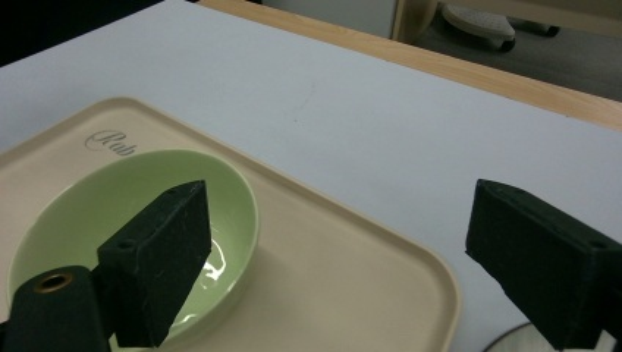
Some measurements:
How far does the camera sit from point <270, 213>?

about 244 millimeters

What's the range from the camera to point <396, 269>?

about 212 millimeters

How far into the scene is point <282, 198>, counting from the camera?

about 253 millimeters

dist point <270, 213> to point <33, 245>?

about 139 millimeters

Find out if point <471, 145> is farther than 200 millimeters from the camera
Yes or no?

yes

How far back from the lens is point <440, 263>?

about 204 millimeters

